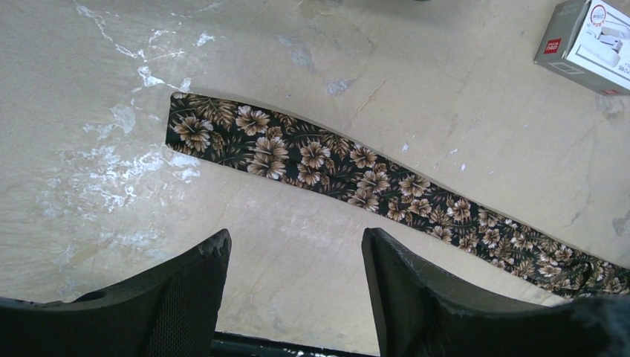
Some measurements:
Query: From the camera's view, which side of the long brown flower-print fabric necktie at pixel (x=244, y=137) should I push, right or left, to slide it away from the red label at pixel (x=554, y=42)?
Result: right
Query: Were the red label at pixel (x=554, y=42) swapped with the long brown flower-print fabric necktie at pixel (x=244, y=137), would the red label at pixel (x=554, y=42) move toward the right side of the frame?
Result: no
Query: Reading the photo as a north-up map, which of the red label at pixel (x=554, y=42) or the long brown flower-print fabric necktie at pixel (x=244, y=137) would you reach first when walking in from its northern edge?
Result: the red label
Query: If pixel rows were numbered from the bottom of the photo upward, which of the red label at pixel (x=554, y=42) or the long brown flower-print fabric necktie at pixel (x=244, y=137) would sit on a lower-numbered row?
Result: the long brown flower-print fabric necktie
